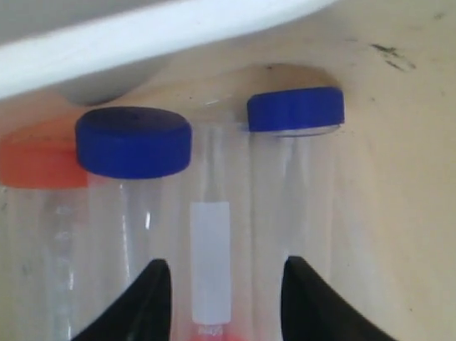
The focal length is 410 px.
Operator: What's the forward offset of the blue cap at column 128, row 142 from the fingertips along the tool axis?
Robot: 0.3 in
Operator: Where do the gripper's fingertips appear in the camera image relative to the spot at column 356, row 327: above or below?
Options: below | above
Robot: above
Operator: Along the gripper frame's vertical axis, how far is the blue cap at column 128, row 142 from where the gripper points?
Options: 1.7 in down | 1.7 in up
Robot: 1.7 in up
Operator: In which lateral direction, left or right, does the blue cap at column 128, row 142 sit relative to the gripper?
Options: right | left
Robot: left
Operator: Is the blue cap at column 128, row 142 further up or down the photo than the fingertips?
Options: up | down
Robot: up
